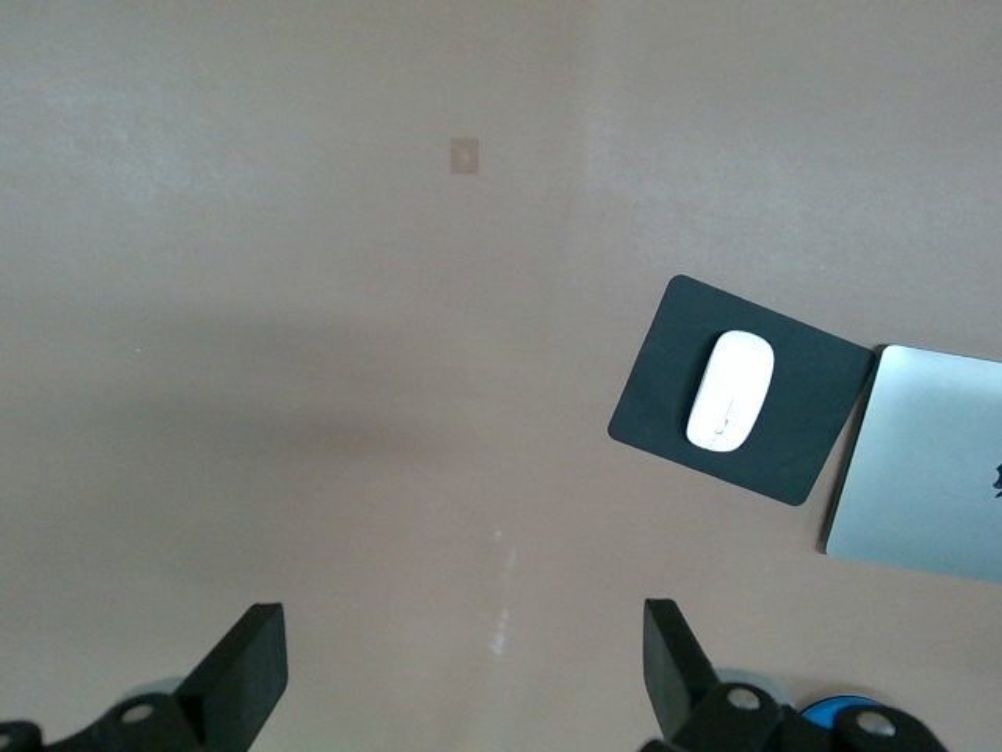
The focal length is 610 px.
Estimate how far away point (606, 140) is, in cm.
52.0
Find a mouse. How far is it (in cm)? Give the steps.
Position in the image: (731, 390)
Edges: (712, 450), (751, 334)
Apparent span = sqrt((751 - 712)**2 + (450 - 334)**2) = 122 px
Real span ~ 11.0 cm
Distance from the camera = focal length * real span / apparent span = 610 * 11.0 / 122 = 55.0 cm
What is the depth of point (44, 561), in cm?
60.0
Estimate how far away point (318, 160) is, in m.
0.524
